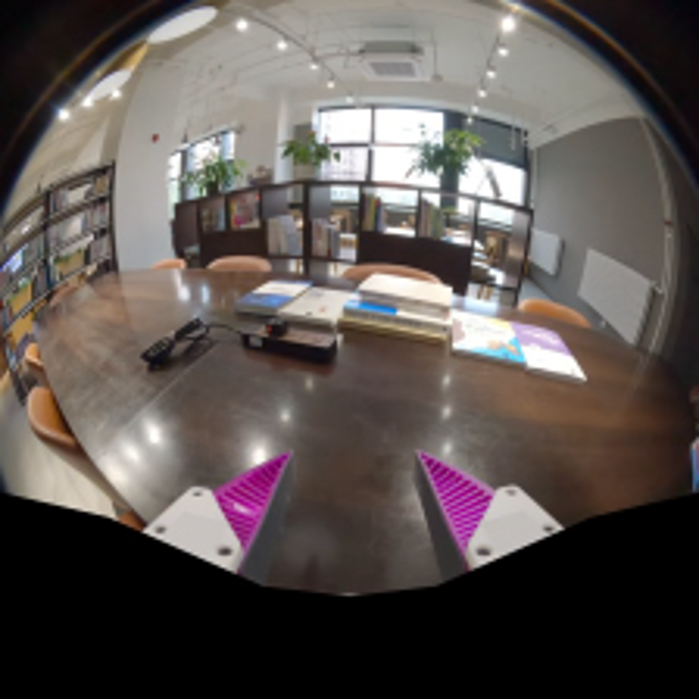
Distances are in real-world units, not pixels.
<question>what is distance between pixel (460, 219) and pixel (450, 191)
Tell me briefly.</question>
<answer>Approximately 4.20 m.</answer>
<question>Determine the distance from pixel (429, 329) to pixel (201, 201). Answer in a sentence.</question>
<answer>I get 2.47 m.</answer>
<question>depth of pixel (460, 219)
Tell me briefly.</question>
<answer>Close to 4.96 m.</answer>
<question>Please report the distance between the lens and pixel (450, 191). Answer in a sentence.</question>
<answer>It's 1.48 m away.</answer>
